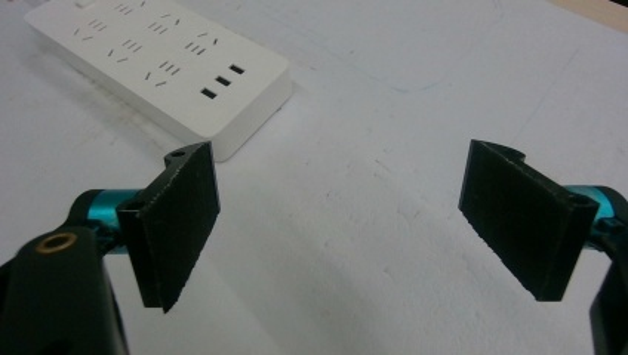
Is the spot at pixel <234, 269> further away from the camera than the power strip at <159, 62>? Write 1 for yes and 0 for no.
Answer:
0
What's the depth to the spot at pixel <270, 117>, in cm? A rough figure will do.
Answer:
24 centimetres
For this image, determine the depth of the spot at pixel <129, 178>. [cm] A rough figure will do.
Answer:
22 centimetres
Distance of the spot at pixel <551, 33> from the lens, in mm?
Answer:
292 millimetres
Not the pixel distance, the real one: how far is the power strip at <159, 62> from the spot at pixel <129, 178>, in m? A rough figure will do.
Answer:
0.09 metres
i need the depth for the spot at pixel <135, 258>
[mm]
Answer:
72 millimetres
